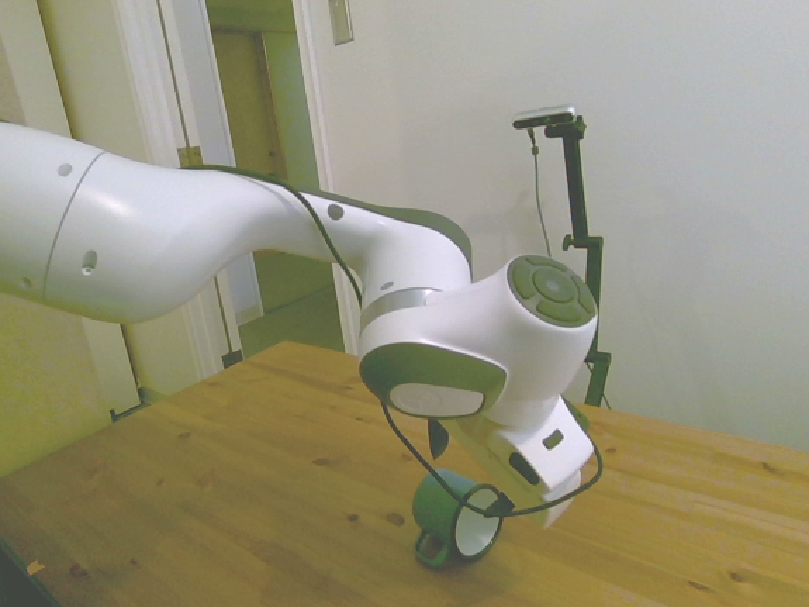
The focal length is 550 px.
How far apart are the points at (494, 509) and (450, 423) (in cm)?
11.1
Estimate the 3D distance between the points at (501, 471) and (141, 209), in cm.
40.4
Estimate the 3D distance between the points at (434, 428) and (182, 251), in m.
0.39
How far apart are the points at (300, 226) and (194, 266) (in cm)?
11.3
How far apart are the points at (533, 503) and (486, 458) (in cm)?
6.0
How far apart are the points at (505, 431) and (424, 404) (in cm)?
9.4
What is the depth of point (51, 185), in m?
0.32
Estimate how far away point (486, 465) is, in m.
0.56
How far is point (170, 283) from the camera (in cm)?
35.2
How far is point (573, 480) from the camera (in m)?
0.49
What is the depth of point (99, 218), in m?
0.33
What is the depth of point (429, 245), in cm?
46.2
